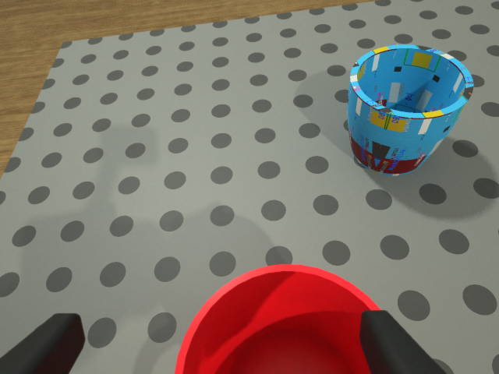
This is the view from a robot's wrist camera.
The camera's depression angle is 54°.
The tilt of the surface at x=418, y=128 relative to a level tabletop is 88°.
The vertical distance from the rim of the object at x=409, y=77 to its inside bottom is 0.068 m.
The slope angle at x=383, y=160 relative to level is 79°.
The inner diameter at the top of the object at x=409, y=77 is 0.069 m.
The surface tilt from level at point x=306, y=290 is 90°.
